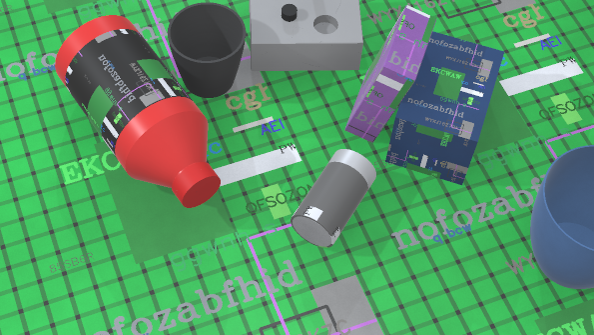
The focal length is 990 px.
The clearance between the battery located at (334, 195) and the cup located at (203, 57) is 9 cm.
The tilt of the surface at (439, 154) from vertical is 0 degrees.
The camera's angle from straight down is 33 degrees.
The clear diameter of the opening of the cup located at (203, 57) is 5 cm.
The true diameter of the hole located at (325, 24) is 2 cm.
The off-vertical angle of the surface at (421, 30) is 77 degrees.
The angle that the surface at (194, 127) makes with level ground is 51 degrees.
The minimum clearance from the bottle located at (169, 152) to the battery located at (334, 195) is 5 cm.
